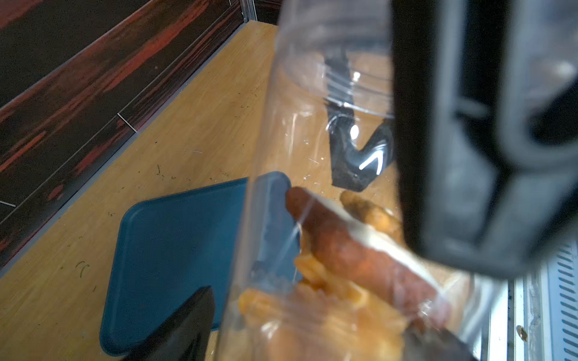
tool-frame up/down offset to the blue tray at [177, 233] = Down: 5.8 inches
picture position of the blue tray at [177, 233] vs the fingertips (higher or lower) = Higher
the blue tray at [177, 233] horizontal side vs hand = Left
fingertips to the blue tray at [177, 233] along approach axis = 8.6 inches
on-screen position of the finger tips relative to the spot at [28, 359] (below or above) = Above
